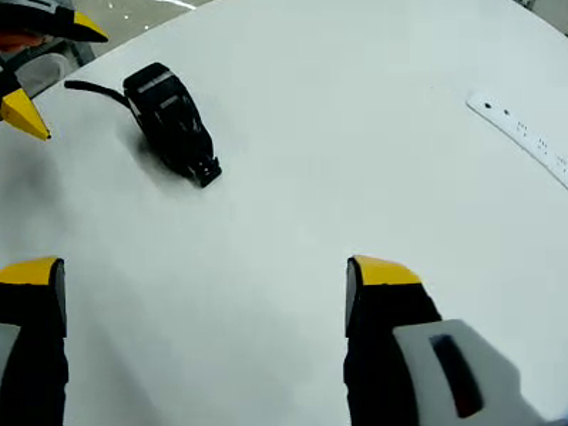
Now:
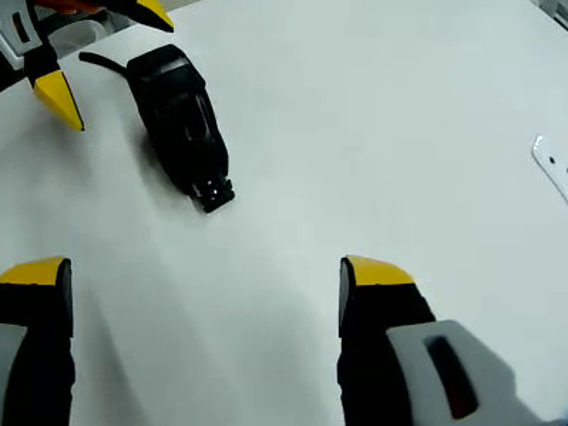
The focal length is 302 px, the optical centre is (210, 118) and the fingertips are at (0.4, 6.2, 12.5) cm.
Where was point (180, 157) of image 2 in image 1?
[173, 148]
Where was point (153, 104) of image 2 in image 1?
[151, 109]
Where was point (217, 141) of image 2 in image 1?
[202, 130]
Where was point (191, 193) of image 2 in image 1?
[187, 173]
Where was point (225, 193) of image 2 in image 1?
[214, 169]
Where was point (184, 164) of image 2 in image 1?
[178, 153]
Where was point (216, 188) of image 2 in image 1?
[207, 167]
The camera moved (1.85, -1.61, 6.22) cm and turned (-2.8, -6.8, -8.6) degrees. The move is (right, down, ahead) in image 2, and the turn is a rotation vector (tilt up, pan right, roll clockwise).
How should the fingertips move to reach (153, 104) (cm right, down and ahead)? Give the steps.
In image 1: (151, 109)
Lens distortion: small
With the camera's turn undone = (151, 109) rotated by (2.8, 6.8, 8.6) degrees = (190, 89)
Disparity in x = 190 - 153 = 37 px
Pixels from centre = 190 - 210 = -20 px
Depth = (focal length × move right - pixels from centre × move ahead) / disparity = (302 × 1.85 - (-20) × 6.22) / 37 = (558.7 - (-124.4)) / 37 = 683.1 / 37 = 18.5 cm
Right of the camera = (x - centre x) × depth / focal length = (153 - 210) × 18.5 / 302 = -3.5 cm
Down from the camera = (y - centre y) × depth / focal length = (104 - 118) × 18.5 / 302 = -0.9 cm
Offset = (right, down, depth) - fingertips = (-3.5, -0.9, 18.5) - (0.4, 6.2, 12.5) = (-3.9, -7.1, 6.0) cm
Is that point where the fingertips would close? no
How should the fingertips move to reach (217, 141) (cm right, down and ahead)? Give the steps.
In image 1: (202, 130)
Lens distortion: small
With the camera's turn undone = (202, 130) rotated by (2.8, 6.8, 8.6) degrees = (237, 117)
Disparity in y = 117 - 141 = -24 px
Pixels from centre = 117 - 118 = -1 px
Depth = (focal length × move down - pixels from centre × move ahead) / disparity = (302 × (-1.61) - (-1) × 6.22) / (-24) = (-486.22 - (-6.22)) / (-24) = -480 / (-24) = 20.0 cm
Right of the camera = (x - centre x) × depth / focal length = (217 - 210) × 20.0 / 302 = 0.5 cm
Down from the camera = (y - centre y) × depth / focal length = (141 - 118) × 20.0 / 302 = 1.5 cm
Offset = (right, down, depth) - fingertips = (0.5, 1.5, 20.0) - (0.4, 6.2, 12.5) = (0.1, -4.7, 7.5) cm
Is that point where the fingertips would close? no
